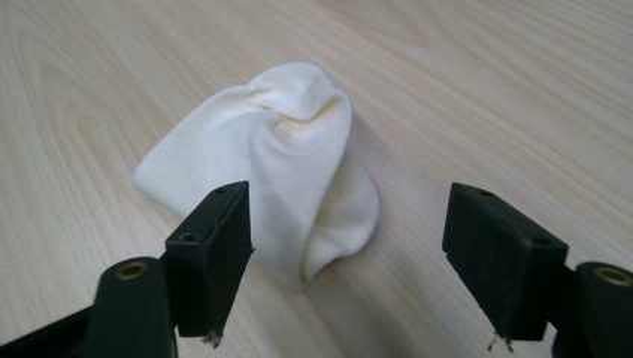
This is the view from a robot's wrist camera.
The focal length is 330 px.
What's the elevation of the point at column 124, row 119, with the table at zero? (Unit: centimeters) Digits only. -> 0.0
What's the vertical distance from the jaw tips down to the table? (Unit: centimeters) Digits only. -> 2.7
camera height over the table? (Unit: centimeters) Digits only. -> 13.2
